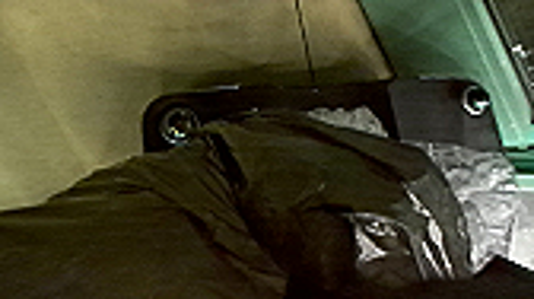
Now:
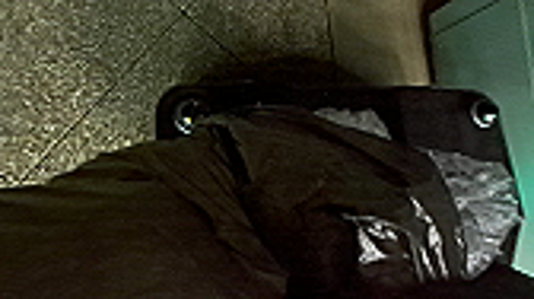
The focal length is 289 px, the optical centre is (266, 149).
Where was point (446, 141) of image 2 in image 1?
[440, 132]
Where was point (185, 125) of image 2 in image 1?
[173, 136]
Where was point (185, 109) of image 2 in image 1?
[172, 120]
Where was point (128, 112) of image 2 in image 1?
[116, 128]
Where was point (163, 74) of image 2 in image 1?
[149, 86]
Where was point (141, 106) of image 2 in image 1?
[129, 121]
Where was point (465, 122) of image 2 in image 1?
[457, 111]
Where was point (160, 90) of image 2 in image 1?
[147, 103]
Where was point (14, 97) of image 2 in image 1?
out of view
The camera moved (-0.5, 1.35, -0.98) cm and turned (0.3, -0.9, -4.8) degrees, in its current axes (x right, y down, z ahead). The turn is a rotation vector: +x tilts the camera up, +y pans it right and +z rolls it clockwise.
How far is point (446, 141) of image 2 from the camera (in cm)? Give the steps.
Match in image 1: (440, 132)
Lens distortion: small
Corrected for the turn = (440, 132) rotated by (-0.3, 0.9, 4.8) degrees = (447, 148)
Parallax in y = 148 - 141 = 7 px, too small to triangulate
Estimated depth ≈ 53.2 cm
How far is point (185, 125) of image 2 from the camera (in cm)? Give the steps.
Match in image 1: (173, 136)
Lens distortion: small
Corrected for the turn = (173, 136) rotated by (-0.3, 0.9, 4.8) degrees = (179, 130)
Parallax in x = 179 - 185 = -6 px, too small to triangulate
Estimated depth ≈ 42.4 cm
